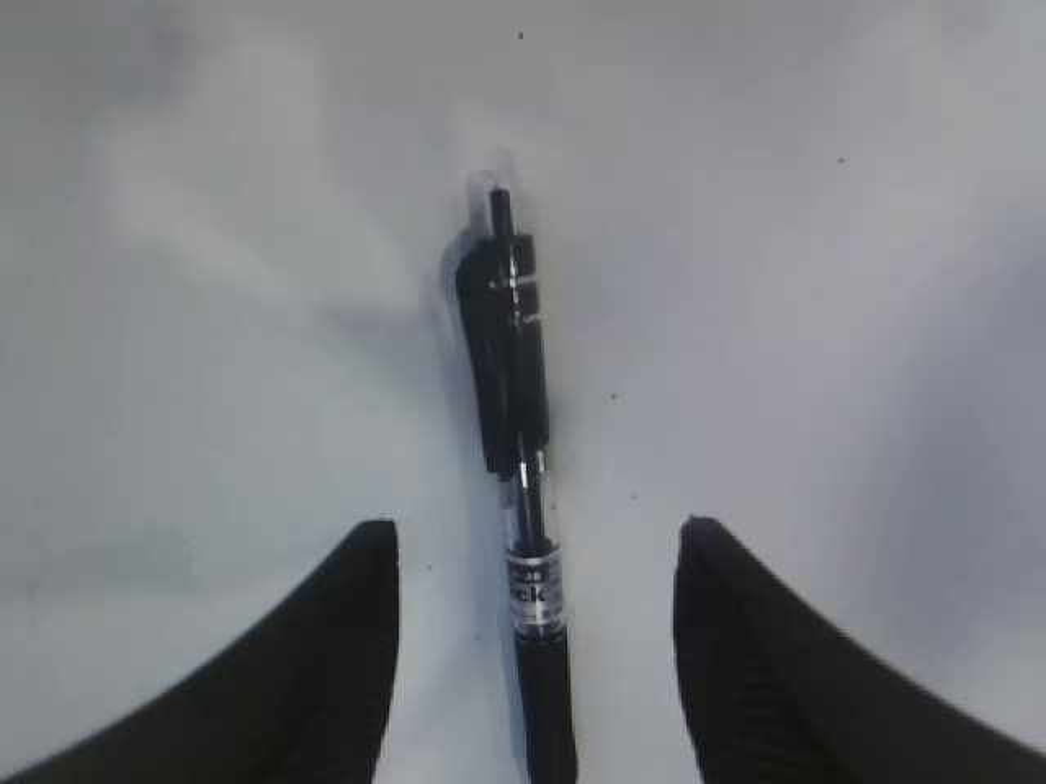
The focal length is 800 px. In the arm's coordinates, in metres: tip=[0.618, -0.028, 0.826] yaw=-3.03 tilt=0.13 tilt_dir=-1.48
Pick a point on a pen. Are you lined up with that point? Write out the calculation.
Pen: at (518, 492)
Spot straight below the gripper: (535, 467)
Error right in the picture ≈ -0.004 m
Error up in the picture ≈ -0.006 m
Picture right, in the arm's axes = (cos(yaw), sin(yaw)) = (cos(-3.03), sin(-3.03)) = (-0.994, -0.111)
Picture up, in the arm's axes = (-sin(yaw), cos(yaw)) = (0.111, -0.994)
Move = error right × picture right + error up × picture up = -0.004 × (-0.994, -0.111) + (-0.006) × (0.111, -0.994) = (0.003, 0.006) m
New position = tip + move = (0.618, -0.028) + (0.003, 0.006) = (0.621, -0.022) m
Length of the move = √(0.003² + 0.006²) = 0.007 m
Lined up (within 0.02 m)? 0.007 < 0.02, so yes
